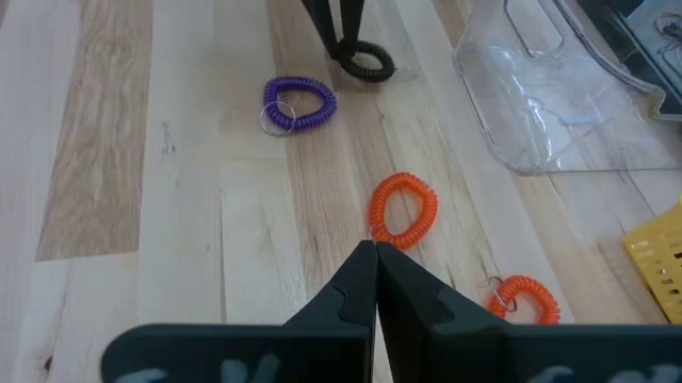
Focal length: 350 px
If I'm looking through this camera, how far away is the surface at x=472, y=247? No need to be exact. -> About 23 cm.
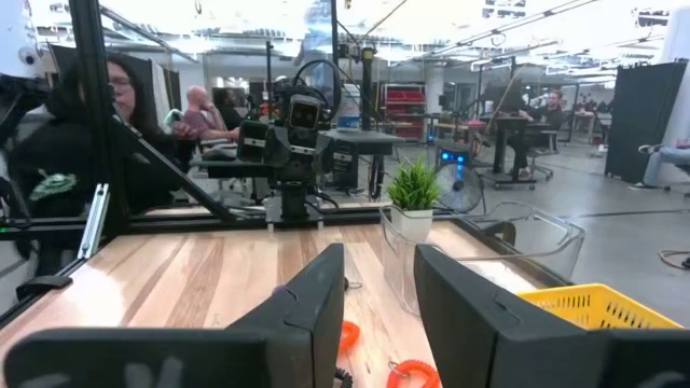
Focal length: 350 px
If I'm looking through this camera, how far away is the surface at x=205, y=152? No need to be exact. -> About 123 cm.
